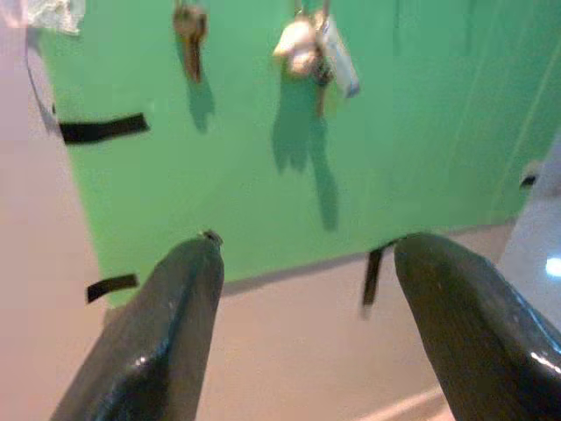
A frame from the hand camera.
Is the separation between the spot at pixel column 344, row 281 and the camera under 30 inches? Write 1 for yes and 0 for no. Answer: 1
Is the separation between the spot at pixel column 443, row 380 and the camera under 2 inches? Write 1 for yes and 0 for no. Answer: 0
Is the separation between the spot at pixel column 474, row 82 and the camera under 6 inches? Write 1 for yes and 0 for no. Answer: 0
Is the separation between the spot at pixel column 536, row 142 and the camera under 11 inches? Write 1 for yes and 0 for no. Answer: 0
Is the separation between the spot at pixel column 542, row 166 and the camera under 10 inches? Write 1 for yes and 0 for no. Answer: 0
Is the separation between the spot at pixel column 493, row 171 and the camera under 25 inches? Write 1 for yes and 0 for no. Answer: 1
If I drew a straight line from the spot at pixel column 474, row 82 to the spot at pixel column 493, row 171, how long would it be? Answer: It comes to 5.9 inches.
